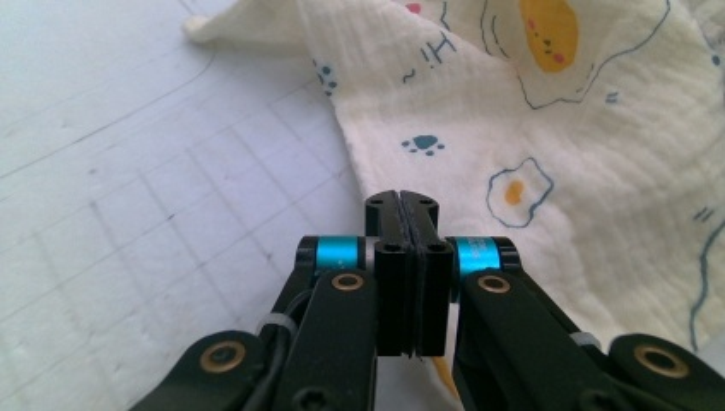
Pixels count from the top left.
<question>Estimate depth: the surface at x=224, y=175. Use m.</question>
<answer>Maybe 0.147m.</answer>
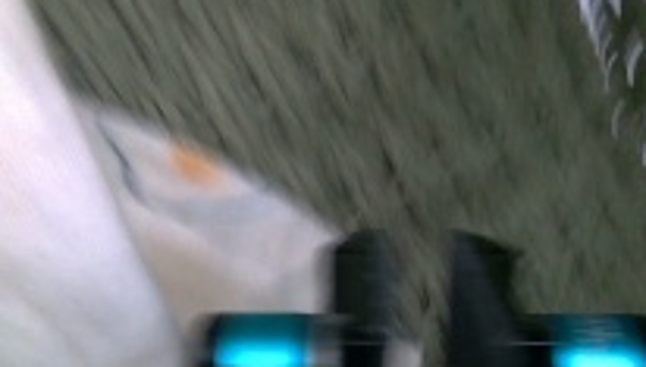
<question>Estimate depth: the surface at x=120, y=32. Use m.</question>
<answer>Maybe 0.117m.</answer>
